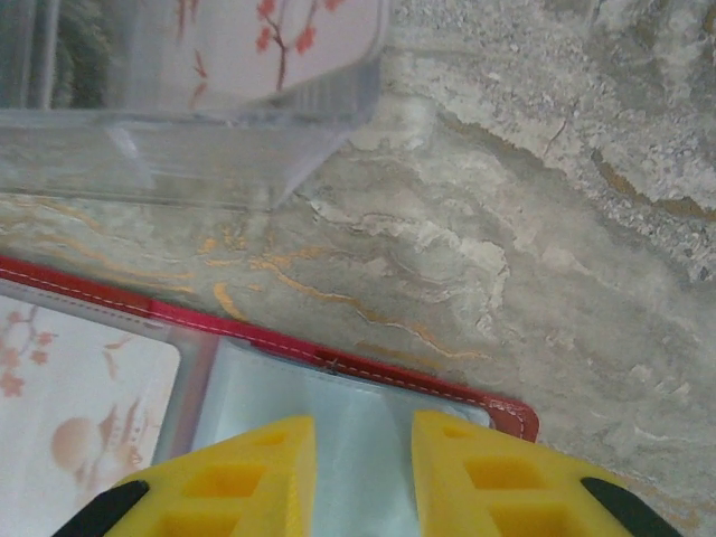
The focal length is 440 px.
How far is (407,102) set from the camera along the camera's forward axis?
0.114 meters

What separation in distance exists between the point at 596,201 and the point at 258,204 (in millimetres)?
88

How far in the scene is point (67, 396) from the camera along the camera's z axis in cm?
10.7

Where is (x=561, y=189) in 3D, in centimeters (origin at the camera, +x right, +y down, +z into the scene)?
(5.3, -2.1, 11.3)

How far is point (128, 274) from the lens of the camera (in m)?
0.113

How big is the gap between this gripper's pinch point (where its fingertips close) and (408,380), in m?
0.023

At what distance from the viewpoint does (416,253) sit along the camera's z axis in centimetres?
11.3

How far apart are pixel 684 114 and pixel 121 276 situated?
153 mm

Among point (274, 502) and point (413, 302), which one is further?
point (413, 302)

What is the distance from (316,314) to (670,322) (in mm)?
92

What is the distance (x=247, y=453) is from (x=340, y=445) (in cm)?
3.7

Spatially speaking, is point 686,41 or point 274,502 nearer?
point 274,502

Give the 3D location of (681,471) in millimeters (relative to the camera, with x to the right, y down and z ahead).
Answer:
(83, 52, 112)

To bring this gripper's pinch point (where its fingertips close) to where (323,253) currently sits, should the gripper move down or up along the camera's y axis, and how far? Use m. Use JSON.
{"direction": "up", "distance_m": 0.039}

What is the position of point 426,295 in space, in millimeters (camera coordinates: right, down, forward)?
(17, 7, 113)

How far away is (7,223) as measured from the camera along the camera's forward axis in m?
0.114

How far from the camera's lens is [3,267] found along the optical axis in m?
0.112

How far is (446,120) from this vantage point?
0.373 ft

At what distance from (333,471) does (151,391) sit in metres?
0.049

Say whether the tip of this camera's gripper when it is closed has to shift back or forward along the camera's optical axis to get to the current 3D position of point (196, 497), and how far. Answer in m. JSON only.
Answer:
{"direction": "back", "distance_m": 0.030}

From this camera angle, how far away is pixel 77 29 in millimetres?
114

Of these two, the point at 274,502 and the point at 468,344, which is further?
the point at 468,344

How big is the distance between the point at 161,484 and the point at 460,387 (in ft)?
0.240

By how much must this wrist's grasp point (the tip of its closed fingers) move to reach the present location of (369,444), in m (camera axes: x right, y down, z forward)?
(0.001, 0.007, 0.013)

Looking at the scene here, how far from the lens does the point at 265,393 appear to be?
0.349 ft
